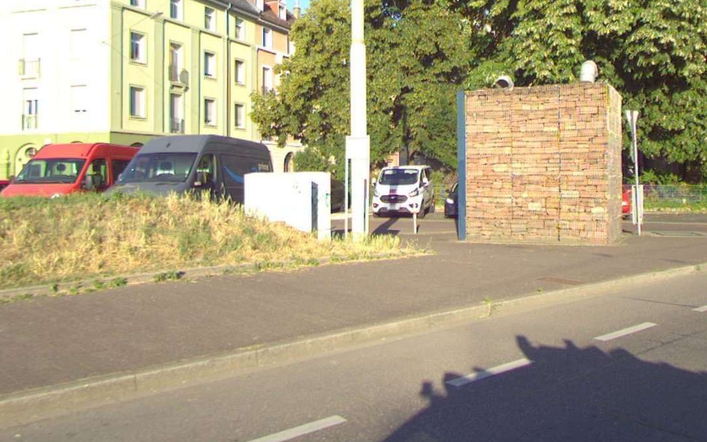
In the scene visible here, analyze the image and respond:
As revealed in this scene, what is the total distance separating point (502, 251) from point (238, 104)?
40586mm

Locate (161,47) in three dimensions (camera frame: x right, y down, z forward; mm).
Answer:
(-12440, -10829, 41855)

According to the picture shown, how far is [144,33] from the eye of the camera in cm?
4054

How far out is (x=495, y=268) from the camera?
964cm

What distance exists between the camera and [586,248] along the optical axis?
41.8 ft

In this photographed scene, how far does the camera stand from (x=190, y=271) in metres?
8.78

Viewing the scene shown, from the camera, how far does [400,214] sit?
85.8 ft

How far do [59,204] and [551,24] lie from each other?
22.1 metres

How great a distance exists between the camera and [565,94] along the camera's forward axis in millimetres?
14690

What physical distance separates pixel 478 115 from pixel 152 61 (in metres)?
31.0

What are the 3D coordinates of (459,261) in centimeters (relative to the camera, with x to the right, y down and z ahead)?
(171, 61, 1065)

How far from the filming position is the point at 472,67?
36.9m

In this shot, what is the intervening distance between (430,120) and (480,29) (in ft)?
24.7

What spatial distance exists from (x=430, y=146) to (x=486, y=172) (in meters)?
14.5

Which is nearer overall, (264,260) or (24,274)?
(24,274)

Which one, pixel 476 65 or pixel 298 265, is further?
pixel 476 65

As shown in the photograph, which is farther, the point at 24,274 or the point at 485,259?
the point at 485,259

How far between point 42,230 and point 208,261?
2.17m

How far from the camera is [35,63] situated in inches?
1566

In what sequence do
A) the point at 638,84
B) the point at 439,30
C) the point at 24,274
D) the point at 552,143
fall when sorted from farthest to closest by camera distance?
the point at 439,30 > the point at 638,84 > the point at 552,143 > the point at 24,274

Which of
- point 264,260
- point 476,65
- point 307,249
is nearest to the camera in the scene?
point 264,260

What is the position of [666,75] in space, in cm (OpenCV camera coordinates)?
(1228, -547, 2531)

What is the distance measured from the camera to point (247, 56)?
1989 inches
